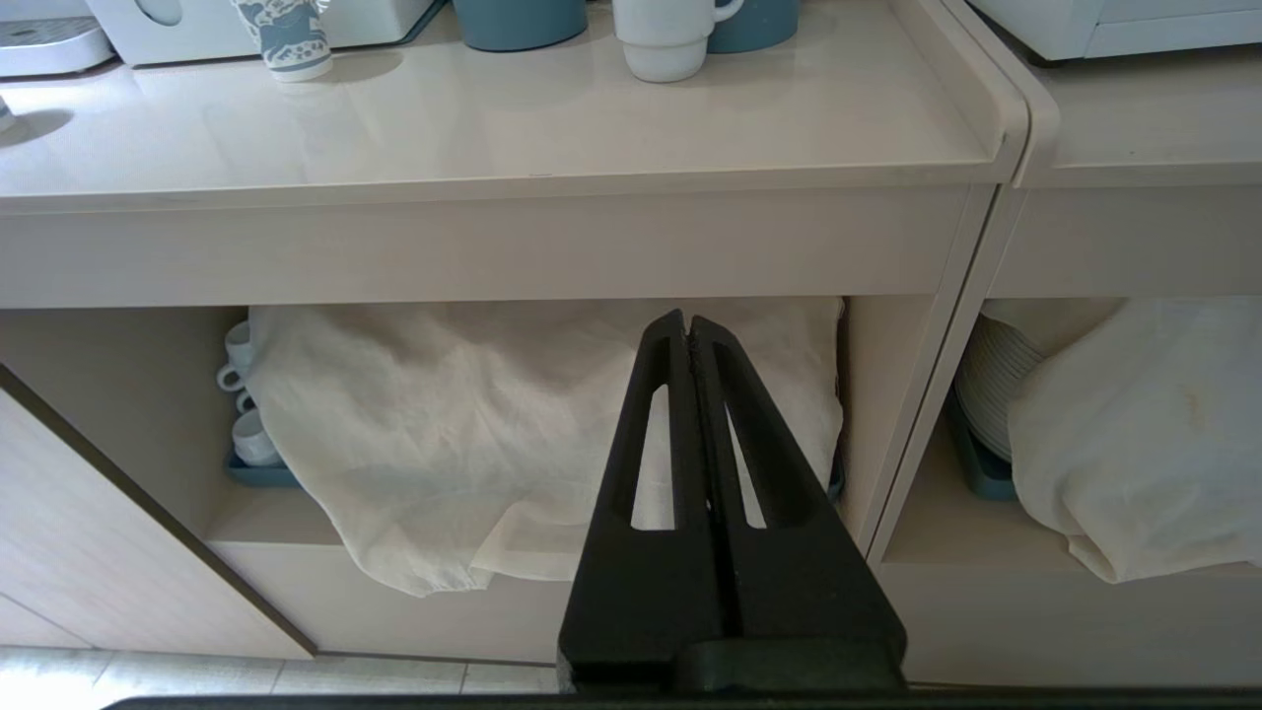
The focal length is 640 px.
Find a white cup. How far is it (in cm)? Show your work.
Location: (251, 442)
Edge pixels: (239, 416), (263, 465)
Span in the image = sqrt((263 - 239)^2 + (465 - 416)^2) = 55 px
Real span ≈ 7.2 cm
Depth = focal length * real span / span in the image = 640 * 7.2 / 55 = 83.8 cm
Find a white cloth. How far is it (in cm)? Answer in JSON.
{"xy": [440, 405], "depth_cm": 73.4}
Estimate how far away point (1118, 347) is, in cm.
58.6
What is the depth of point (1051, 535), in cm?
72.6
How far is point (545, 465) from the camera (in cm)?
74.5
